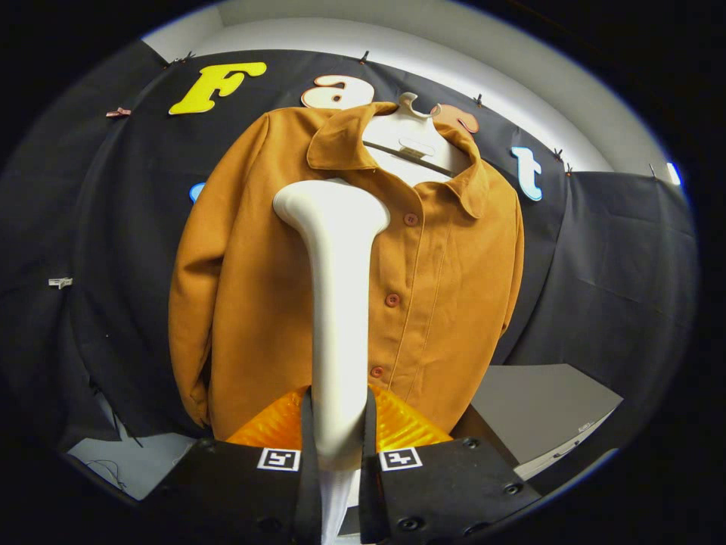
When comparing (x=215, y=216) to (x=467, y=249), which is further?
(x=467, y=249)

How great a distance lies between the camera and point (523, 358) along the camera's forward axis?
0.86m

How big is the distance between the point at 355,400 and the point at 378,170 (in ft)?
0.77

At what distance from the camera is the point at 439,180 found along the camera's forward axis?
27.3 cm

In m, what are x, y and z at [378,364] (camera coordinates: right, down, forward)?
(0.019, 0.120, 0.266)

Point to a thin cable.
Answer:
(113,464)

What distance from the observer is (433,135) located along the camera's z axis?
286 millimetres

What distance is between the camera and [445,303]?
0.910ft

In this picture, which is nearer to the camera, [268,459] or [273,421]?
[268,459]

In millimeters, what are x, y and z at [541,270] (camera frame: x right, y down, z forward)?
(762, -20, 850)

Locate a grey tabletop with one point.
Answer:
(544, 405)

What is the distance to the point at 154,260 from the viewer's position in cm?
49.9

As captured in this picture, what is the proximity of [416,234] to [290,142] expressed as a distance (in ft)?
0.60

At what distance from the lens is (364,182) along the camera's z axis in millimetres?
244

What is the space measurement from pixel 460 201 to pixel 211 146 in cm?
65.4

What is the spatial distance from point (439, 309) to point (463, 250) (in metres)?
0.09

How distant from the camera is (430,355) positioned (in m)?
0.28

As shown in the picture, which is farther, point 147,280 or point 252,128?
point 147,280

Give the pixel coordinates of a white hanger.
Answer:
(410, 132)

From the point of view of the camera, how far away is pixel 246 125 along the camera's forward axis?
52.1 cm

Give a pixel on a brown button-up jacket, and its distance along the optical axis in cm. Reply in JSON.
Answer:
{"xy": [457, 288], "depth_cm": 28.0}

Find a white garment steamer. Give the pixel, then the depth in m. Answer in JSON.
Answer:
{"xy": [339, 303], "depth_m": 0.120}
